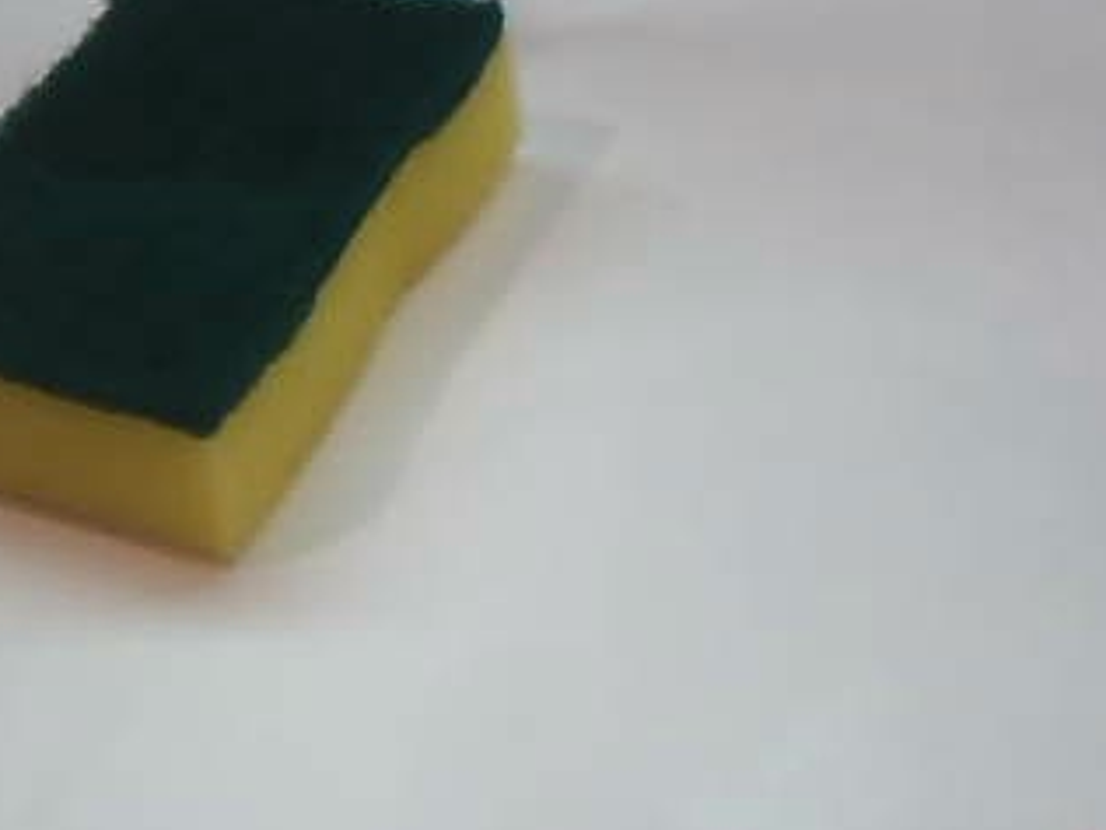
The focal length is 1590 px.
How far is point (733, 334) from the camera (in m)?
0.248
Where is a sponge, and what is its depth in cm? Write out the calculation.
Pixel: (173, 232)
Edges: (9, 112), (372, 358)
Apparent span = √((372 - 9)² + (358 - 112)²) = 439 px
Actual span ≈ 7.1 cm
Depth = focal length · actual span / apparent span = 1590 · 7.1 / 439 = 25.7 cm
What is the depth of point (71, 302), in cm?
22.5
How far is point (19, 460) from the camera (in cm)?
22.9
